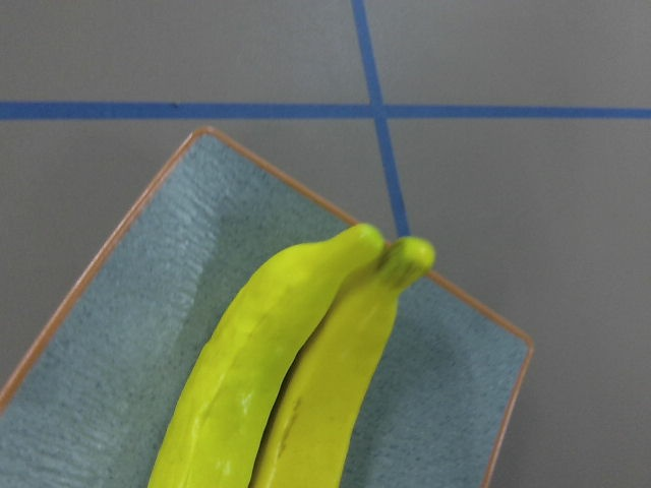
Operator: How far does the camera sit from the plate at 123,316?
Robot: The plate at 123,316 sits about 19.4 centimetres away.
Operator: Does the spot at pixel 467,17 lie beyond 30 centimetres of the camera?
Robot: yes
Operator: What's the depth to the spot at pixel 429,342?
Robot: Looks like 24.8 centimetres.
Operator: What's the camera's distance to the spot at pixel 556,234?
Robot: Its depth is about 37.2 centimetres.
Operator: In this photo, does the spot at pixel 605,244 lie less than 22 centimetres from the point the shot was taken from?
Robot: no
